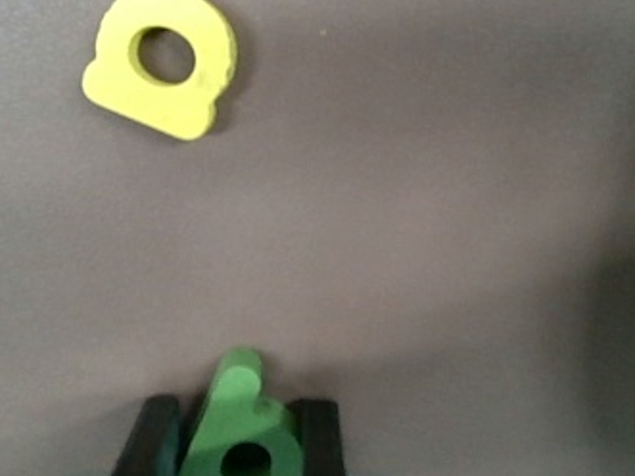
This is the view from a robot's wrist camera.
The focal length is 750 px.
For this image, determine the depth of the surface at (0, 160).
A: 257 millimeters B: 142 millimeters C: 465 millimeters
B: 142 millimeters
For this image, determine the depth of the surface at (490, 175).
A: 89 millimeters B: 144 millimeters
B: 144 millimeters
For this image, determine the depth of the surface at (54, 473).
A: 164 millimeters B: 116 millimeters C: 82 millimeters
A: 164 millimeters
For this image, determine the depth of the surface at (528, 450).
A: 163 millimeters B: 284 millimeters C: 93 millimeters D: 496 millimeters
A: 163 millimeters
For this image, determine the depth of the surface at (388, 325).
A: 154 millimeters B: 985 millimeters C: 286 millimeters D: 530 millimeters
A: 154 millimeters
